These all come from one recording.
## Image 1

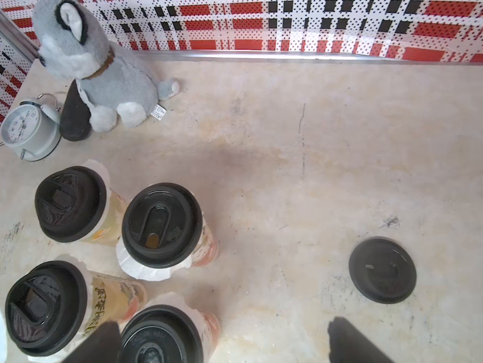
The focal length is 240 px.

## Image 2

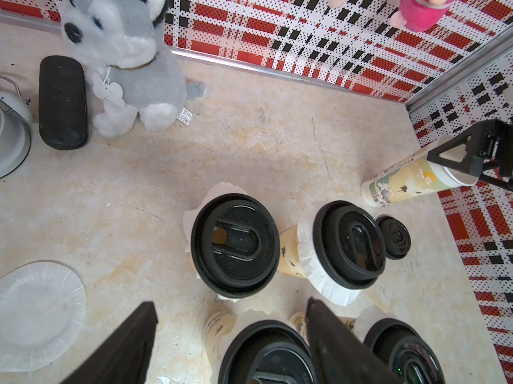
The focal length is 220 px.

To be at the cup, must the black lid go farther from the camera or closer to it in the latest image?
Farther.

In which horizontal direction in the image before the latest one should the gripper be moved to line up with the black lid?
Left.

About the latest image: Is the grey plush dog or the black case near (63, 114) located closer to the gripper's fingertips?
The grey plush dog.

